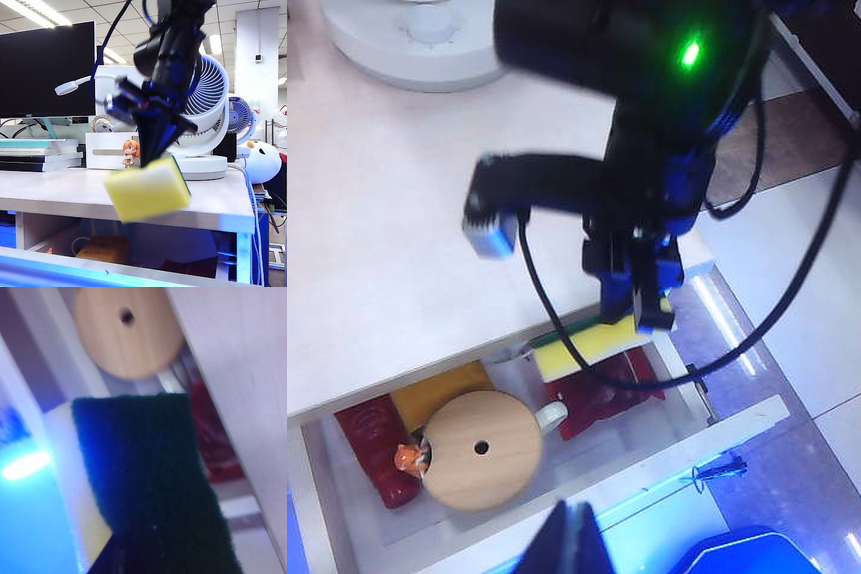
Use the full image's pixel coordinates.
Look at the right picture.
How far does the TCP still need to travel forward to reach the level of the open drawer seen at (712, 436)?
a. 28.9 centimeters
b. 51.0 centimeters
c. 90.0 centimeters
a. 28.9 centimeters
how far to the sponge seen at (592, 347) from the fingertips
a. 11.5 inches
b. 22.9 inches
a. 11.5 inches
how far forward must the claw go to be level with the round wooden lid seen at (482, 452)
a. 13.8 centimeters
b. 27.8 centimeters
b. 27.8 centimeters
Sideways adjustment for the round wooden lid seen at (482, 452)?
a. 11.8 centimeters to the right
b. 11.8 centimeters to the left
b. 11.8 centimeters to the left
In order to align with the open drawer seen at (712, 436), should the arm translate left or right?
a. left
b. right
b. right
